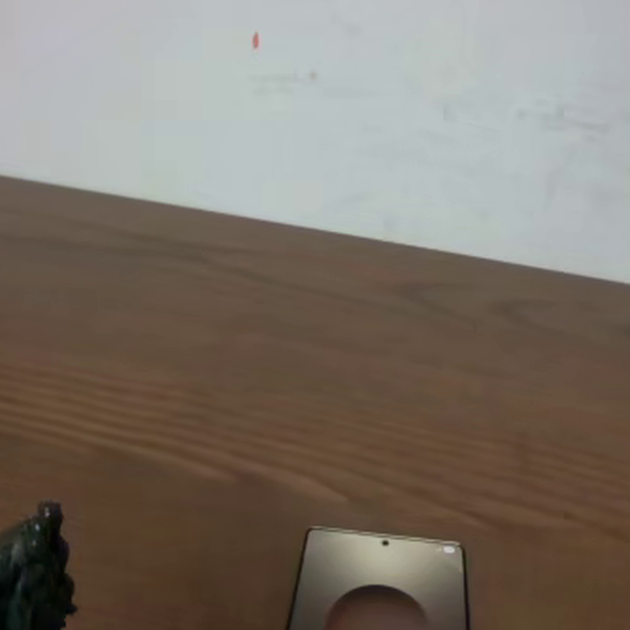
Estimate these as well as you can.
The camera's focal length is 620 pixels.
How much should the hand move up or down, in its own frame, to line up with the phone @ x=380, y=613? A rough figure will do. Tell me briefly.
Shift 15 centimetres down.

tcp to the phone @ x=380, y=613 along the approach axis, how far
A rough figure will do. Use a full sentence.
The approach-axis offset between the TCP and the phone @ x=380, y=613 is 11 centimetres.

